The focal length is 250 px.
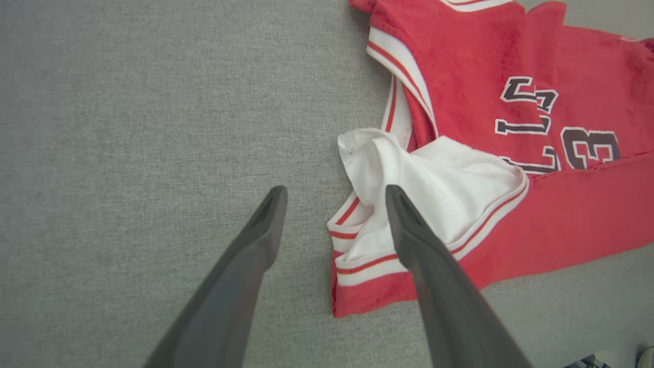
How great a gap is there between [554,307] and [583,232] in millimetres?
69

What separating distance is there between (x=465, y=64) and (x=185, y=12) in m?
0.22

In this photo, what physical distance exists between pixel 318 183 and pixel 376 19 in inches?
4.79

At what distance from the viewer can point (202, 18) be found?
0.18 meters

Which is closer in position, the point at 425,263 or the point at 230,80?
the point at 425,263

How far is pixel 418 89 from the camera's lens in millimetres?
169

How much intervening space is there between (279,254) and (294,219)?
0.076 feet

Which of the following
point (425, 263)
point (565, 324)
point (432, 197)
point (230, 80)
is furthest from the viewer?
point (565, 324)

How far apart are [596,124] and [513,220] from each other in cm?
15.4

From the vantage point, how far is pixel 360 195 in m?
0.16

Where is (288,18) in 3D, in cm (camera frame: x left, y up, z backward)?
(2.8, 12.0, -18.9)

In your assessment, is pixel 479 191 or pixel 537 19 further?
pixel 537 19

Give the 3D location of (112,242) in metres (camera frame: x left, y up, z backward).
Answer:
(0.121, -0.038, -0.137)

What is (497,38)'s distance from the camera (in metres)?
0.21

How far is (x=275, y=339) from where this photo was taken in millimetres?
147

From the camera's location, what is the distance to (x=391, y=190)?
10.0cm

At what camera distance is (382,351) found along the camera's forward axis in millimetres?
160

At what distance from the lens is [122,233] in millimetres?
139

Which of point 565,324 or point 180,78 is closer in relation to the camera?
point 180,78

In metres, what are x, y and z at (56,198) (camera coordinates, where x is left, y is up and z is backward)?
(0.154, -0.014, -0.136)

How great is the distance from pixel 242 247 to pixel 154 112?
132 mm

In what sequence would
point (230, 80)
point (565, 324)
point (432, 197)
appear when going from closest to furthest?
point (432, 197) → point (230, 80) → point (565, 324)

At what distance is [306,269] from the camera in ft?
0.51
